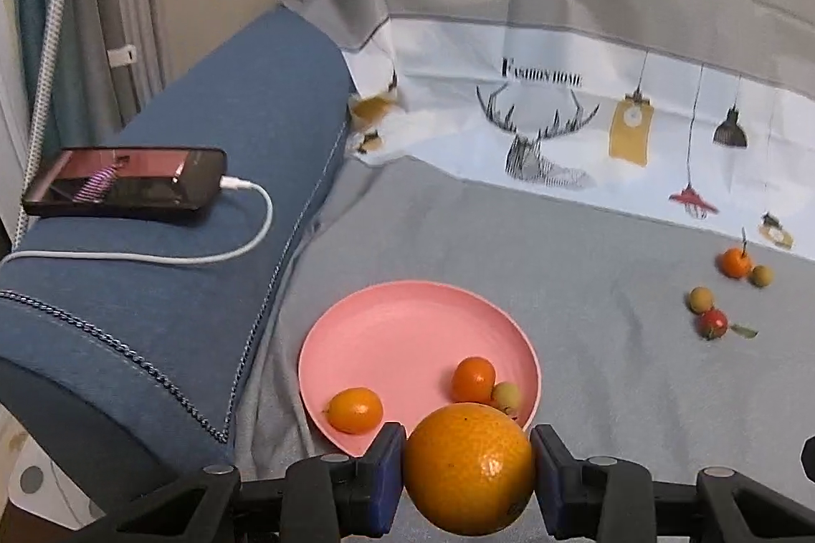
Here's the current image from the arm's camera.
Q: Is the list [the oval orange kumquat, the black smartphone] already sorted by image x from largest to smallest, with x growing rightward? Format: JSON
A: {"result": "yes"}
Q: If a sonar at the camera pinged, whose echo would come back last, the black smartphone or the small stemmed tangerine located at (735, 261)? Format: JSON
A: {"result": "the small stemmed tangerine"}
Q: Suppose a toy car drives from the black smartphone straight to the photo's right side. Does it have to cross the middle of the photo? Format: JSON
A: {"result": "yes"}
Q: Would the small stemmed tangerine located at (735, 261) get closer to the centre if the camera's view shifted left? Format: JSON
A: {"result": "no"}
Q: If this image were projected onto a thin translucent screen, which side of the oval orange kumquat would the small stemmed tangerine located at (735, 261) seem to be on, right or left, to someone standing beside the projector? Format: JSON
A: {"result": "right"}
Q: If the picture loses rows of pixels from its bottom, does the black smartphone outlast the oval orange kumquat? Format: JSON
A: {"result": "yes"}
